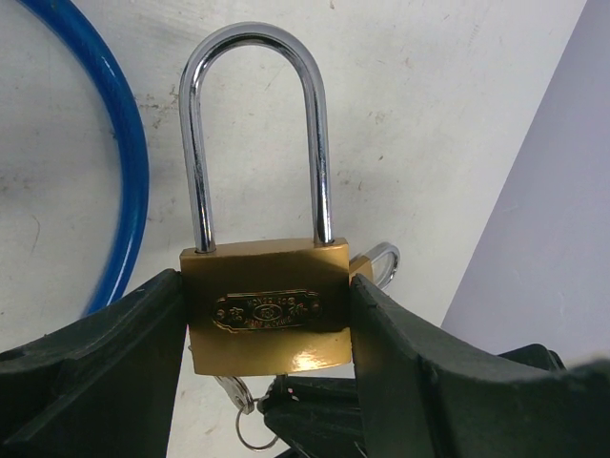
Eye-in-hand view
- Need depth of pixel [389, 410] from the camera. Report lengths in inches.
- 3.7in
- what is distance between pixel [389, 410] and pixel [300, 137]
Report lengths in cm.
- 20.0cm
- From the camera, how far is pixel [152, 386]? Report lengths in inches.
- 4.3in
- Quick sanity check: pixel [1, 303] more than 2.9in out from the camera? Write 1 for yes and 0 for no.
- 1
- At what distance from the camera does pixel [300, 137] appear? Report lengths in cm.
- 26.7cm
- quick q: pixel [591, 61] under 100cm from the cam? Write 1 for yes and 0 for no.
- 1
